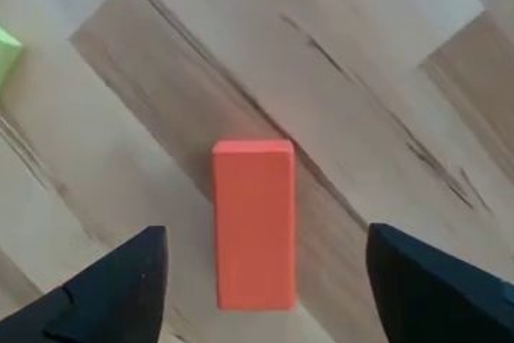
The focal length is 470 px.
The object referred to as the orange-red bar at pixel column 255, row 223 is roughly 6.4 centimetres long.
